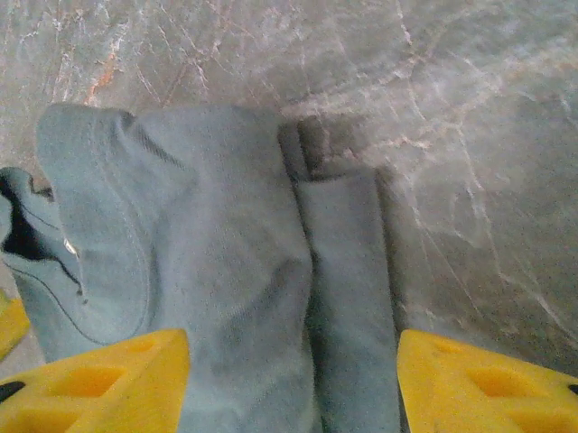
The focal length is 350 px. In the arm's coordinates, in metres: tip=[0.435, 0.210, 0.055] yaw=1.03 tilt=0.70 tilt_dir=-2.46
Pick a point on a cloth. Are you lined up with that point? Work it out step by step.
Cloth: pixel (185, 218)
Spot straight below the gripper: (337, 313)
Gap right in the image ≈ -0.036 m
Gap up in the image ≈ 0.031 m
Image right, in the arm's axes = (cos(yaw), sin(yaw)) = (cos(1.03), sin(1.03)) = (0.515, 0.857)
Image up, in the arm's axes = (-sin(yaw), cos(yaw)) = (-0.857, 0.515)
Move = gap right × image right + gap up × image up = -0.036 × (0.515, 0.857) + 0.031 × (-0.857, 0.515) = (-0.045, -0.015) m
New position = tip + move = (0.435, 0.210) + (-0.045, -0.015) = (0.390, 0.195) m
Distance to move = √((-0.045)² + (-0.015)²) = 0.047 m
Lined up (within 0.02 m)? 0.047 ≥ 0.02, so no
